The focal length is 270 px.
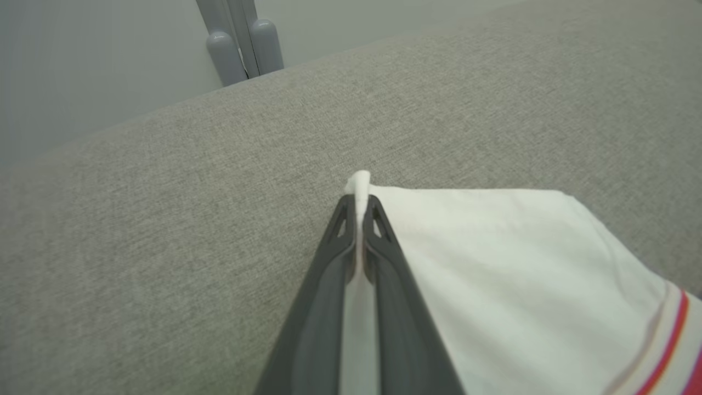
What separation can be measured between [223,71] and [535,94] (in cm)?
44.1

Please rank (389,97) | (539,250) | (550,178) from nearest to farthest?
(539,250) → (550,178) → (389,97)

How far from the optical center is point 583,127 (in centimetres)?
15.6

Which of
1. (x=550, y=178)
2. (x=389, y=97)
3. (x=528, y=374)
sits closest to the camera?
(x=528, y=374)

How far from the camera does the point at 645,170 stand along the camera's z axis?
142 mm

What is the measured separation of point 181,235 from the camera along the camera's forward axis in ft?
0.362

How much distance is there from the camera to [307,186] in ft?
0.410

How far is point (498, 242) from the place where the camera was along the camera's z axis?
0.367 feet

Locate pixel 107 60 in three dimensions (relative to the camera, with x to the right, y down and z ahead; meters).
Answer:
(-0.321, -0.170, 0.338)

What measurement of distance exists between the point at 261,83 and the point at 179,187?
8.4cm

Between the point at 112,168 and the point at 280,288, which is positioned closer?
the point at 280,288

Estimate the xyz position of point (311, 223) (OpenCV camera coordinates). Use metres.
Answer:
(-0.017, 0.015, 0.115)

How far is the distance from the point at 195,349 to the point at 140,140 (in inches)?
4.46

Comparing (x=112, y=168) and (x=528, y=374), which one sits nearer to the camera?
(x=528, y=374)

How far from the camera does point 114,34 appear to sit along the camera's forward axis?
0.322 meters

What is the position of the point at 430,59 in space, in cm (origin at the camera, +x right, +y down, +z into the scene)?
(5.7, -9.1, 18.8)

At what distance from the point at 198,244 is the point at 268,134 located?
0.215ft

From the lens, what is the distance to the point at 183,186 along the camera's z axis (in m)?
0.123

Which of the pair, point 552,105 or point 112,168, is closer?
point 112,168

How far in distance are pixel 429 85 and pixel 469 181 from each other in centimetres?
7.5

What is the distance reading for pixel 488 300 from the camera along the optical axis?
99mm

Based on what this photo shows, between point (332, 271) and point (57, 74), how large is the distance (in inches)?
18.73

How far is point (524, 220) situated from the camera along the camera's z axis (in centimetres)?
11.7
